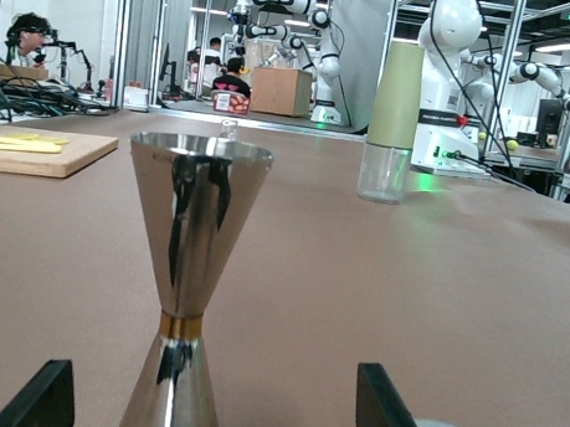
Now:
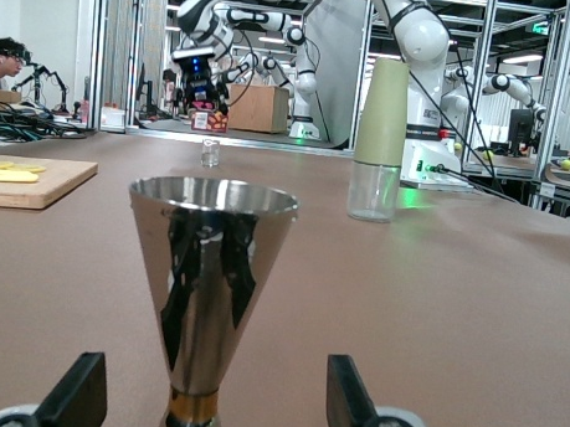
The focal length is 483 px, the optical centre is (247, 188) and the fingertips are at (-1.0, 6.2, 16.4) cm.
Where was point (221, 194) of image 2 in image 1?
[211, 146]
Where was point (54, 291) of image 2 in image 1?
[71, 248]
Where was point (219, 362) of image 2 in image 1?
[204, 289]
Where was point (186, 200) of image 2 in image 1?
[178, 149]
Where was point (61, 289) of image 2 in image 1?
[78, 247]
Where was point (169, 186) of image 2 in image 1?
[166, 137]
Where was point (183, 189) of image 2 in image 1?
[178, 140]
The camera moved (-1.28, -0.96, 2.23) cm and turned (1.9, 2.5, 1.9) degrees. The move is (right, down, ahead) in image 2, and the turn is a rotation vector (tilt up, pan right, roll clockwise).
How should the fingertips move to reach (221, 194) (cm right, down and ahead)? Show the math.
Match in image 1: (211, 146)
Lens distortion: small
With the camera's turn undone = (211, 146) rotated by (-1.9, -2.5, -1.9) degrees = (189, 164)
Disparity in x = 189 - 221 = -32 px
Pixels from centre = 189 - 247 = -58 px
Depth = (focal length × move right - pixels from centre × move ahead) / disparity = (483 × (-1.28) - (-58) × 2.23) / (-32) = (-618.24 - (-129.34)) / (-32) = -488.9 / (-32) = 15.3 cm
Right of the camera = (x - centre x) × depth / focal length = (221 - 247) × 15.3 / 483 = -0.8 cm
Down from the camera = (y - centre y) × depth / focal length = (194 - 188) × 15.3 / 483 = 0.2 cm
Offset = (right, down, depth) - fingertips = (-0.8, 0.2, 15.3) - (-1.0, 6.2, 16.4) = (0.2, -6.0, -1.1) cm
Between the fingers? no
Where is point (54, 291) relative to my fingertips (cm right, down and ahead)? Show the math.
Match in image 1: (71, 248)
Lens distortion: small
With the camera's turn undone = (71, 248) rotated by (-1.9, -2.5, -1.9) degrees = (48, 272)
Disparity in y = 272 - 291 = -19 px
Pixels from centre = 272 - 188 = 84 px
Depth = (focal length × move down - pixels from centre × move ahead) / disparity = (483 × (-0.96) - 84 × 2.23) / (-19) = (-463.68 - 187.32) / (-19) = -651 / (-19) = 34.3 cm
Right of the camera ≈ -13.9 cm
Down from the camera ≈ 7.3 cm
Offset = (right, down, depth) - fingertips = (-13.9, 7.3, 34.3) - (-1.0, 6.2, 16.4) = (-12.9, 1.1, 17.9) cm
Between the fingers? no
